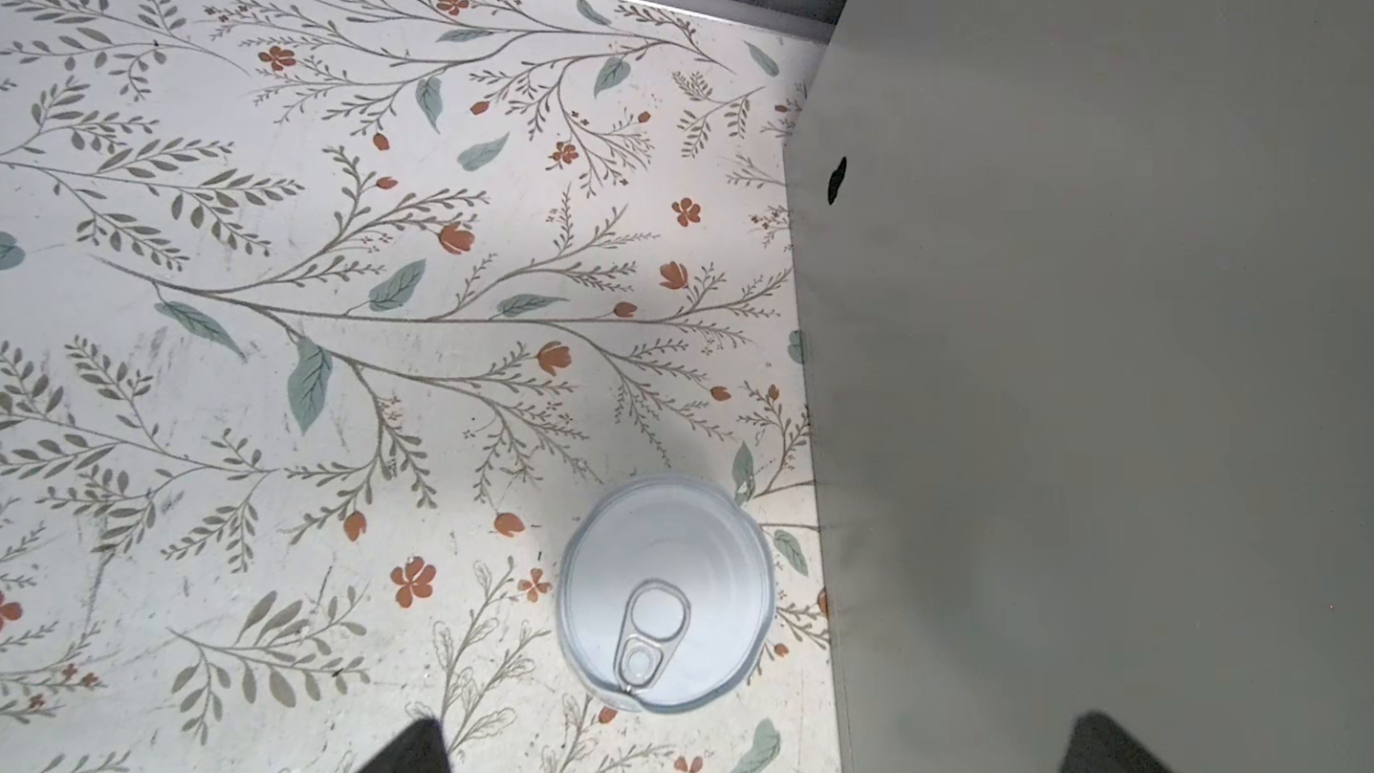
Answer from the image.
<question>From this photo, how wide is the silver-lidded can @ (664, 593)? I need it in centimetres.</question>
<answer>7.5</answer>
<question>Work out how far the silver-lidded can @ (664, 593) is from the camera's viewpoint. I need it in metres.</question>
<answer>0.220</answer>
